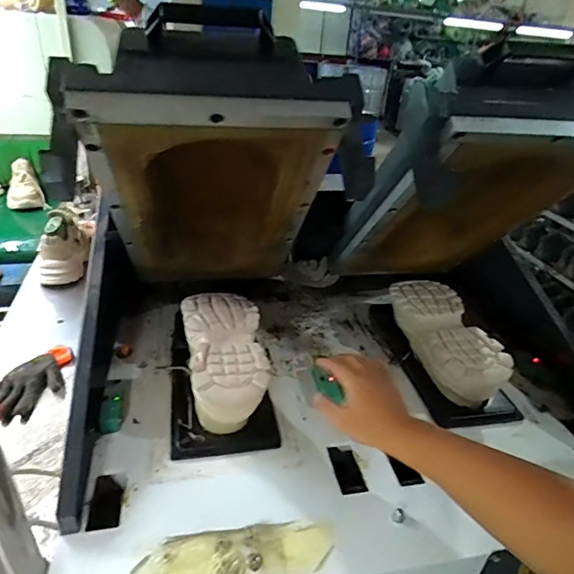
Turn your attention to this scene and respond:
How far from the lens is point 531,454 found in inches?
25.97

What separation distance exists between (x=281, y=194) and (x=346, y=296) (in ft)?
1.481

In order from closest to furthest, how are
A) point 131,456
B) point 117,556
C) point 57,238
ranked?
point 117,556
point 131,456
point 57,238

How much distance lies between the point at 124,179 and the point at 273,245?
316 millimetres

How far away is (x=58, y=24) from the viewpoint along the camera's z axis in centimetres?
177.5

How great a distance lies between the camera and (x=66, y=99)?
41.6cm

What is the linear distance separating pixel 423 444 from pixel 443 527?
138 millimetres

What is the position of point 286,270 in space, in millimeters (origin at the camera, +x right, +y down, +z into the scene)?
(-1, -38, 1030)

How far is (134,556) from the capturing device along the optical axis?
1.601 ft

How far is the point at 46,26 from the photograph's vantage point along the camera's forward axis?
1.787 m

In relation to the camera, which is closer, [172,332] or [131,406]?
[131,406]

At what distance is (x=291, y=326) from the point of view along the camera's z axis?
895mm

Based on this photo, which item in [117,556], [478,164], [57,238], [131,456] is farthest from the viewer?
[57,238]

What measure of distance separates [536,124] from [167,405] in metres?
0.622

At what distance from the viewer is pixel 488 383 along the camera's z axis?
65.2cm

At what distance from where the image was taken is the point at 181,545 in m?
0.500

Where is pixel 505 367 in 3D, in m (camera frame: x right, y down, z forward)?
(0.330, 0.121, 0.675)

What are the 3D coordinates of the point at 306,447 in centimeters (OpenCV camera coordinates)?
(2.7, 22.9, 63.4)

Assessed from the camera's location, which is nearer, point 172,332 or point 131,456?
point 131,456

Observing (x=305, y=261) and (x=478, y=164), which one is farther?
(x=305, y=261)

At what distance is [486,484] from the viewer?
1.481ft

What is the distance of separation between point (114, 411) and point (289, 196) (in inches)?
15.78

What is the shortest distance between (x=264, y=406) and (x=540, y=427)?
0.435 m
